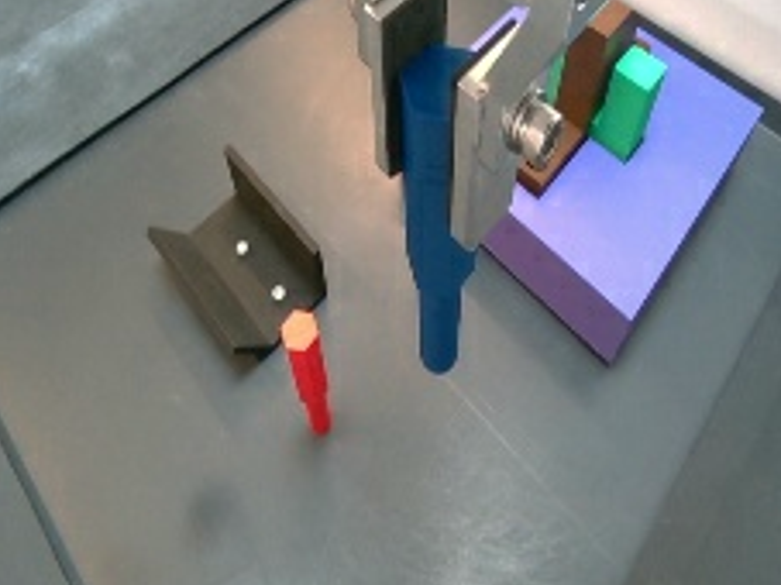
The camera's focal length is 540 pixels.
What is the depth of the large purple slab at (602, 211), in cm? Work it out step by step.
Physical span ≈ 23.0 cm
Edge pixels: (547, 304), (691, 65)
Apparent span = √((691 − 547)² + (304 − 65)²) = 279 px
Depth = focal length × physical span / apparent span = 540 × 23.0 / 279 = 44.5 cm
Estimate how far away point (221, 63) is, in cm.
57.7
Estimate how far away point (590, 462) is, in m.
0.390
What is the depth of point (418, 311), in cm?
44.5
